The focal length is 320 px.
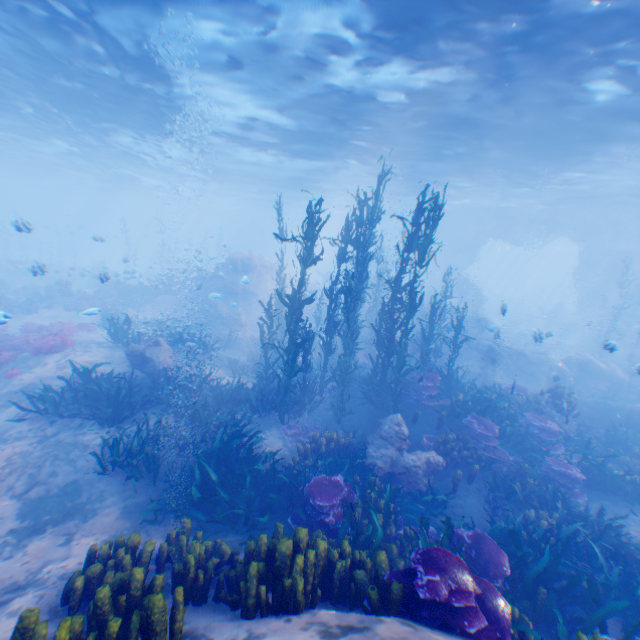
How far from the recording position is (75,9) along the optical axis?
407 inches

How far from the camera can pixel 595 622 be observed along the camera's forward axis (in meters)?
4.70

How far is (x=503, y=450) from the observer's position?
9.85 m

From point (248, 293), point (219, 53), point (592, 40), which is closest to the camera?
point (592, 40)

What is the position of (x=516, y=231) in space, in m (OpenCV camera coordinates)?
(21.11, -9.51, 34.38)

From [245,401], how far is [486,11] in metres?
13.2

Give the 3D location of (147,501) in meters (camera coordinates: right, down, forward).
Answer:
(-3.79, 3.99, 7.04)

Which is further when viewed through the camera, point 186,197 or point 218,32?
point 186,197

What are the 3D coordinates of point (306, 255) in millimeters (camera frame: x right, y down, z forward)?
(-394, -1882, 9336)

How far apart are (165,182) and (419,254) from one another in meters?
41.0

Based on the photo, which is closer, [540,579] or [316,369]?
[540,579]

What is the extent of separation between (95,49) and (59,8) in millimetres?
2181

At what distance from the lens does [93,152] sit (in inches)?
1138

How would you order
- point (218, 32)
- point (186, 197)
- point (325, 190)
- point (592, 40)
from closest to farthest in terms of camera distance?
1. point (592, 40)
2. point (218, 32)
3. point (325, 190)
4. point (186, 197)

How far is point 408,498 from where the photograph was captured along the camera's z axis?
27.0 feet

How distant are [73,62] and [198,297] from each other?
15.0 metres

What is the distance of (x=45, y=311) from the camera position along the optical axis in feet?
72.0

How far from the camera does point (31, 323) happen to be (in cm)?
1717

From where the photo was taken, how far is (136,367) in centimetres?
1195

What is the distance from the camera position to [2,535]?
234 inches

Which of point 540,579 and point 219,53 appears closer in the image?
point 540,579

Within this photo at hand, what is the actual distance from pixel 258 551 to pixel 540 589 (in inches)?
191

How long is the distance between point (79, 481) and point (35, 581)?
9.43 ft
